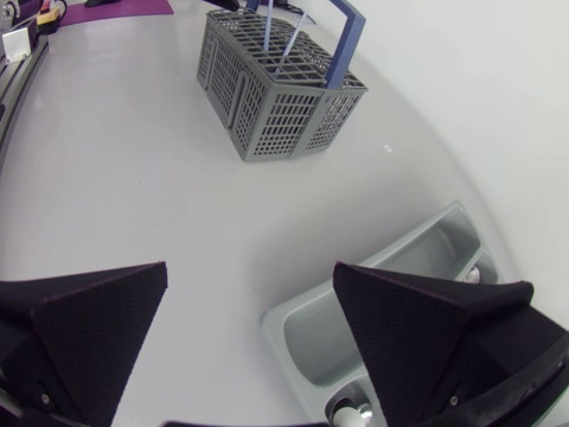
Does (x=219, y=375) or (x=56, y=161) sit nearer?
(x=219, y=375)

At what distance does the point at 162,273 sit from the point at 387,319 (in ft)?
0.258

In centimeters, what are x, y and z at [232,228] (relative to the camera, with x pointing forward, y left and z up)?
(27.3, 5.3, -1.5)

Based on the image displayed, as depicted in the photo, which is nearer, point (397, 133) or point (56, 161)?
point (56, 161)

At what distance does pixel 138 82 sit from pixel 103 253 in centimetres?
29.0

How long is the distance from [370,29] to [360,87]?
2.032ft

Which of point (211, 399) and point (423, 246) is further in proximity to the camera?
point (423, 246)

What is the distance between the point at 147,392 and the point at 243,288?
13.0cm

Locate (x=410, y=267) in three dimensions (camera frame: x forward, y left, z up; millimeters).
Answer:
(329, -170, -73)

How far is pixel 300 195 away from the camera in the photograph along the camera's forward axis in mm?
331

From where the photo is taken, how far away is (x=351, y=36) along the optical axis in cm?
21.6

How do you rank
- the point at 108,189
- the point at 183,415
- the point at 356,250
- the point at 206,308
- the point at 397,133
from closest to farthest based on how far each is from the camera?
the point at 183,415
the point at 206,308
the point at 108,189
the point at 356,250
the point at 397,133

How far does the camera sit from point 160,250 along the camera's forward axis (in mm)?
232

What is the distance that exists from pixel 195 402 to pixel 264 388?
61 mm

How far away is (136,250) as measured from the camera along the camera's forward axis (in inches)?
8.74

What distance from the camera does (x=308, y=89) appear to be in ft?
0.826

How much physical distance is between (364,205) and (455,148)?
1.448 ft

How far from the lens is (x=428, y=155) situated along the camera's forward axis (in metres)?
0.535

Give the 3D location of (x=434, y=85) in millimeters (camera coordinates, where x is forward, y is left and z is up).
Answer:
(590, -417, 333)

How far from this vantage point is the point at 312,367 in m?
0.220

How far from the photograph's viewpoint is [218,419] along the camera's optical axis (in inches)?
6.73

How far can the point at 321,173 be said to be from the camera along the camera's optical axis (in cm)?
36.6

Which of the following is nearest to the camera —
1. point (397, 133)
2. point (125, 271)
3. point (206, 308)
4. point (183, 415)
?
point (125, 271)
